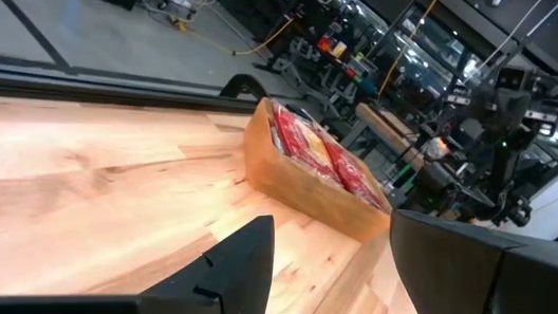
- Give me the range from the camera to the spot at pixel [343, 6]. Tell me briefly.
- It's 139.8 inches away.
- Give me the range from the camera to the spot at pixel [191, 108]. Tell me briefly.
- It's 21.6 inches away.
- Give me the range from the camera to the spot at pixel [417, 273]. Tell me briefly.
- It's 3.1 inches away.
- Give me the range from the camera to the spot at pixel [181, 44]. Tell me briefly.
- It's 121.3 inches away.
